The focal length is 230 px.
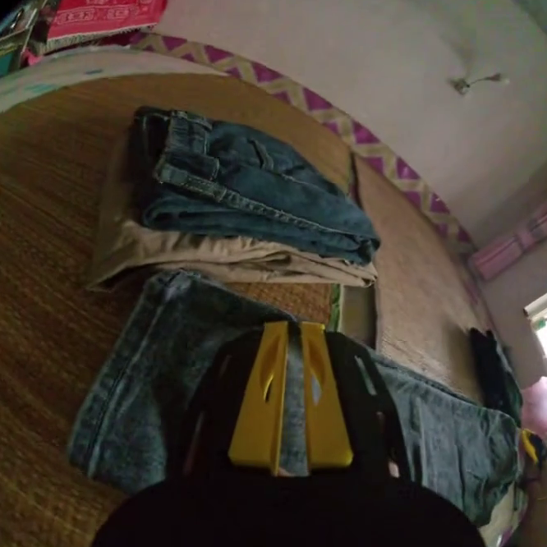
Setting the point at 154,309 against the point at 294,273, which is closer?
the point at 154,309

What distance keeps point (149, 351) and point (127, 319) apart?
0.160 feet

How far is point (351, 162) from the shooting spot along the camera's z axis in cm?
114.5

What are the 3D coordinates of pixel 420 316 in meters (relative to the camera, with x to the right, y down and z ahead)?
(0.380, 0.099, 0.522)

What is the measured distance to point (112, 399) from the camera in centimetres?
13.1

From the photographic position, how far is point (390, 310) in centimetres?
44.4

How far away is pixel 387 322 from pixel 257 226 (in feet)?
1.019

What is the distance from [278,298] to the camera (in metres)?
0.296

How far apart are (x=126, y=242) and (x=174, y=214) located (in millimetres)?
55

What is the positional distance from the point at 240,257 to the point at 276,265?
0.196 feet

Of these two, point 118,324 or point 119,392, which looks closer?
point 119,392

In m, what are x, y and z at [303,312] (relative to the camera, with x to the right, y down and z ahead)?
(0.039, 0.050, 0.300)

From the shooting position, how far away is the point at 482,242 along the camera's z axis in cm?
158.4

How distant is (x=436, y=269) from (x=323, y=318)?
88.2 cm

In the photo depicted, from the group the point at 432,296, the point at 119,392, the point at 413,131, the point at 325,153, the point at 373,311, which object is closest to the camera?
the point at 119,392

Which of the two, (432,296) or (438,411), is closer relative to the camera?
(438,411)

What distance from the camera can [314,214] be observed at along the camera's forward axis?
0.326 m

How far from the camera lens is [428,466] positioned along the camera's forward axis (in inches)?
9.15

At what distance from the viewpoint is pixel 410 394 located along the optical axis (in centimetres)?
31.5

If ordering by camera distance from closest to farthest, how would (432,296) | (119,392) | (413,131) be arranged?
(119,392), (432,296), (413,131)

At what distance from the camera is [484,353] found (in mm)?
577

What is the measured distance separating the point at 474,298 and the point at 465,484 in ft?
4.339

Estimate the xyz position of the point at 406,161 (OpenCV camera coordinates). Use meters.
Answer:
(0.932, -0.870, 1.468)
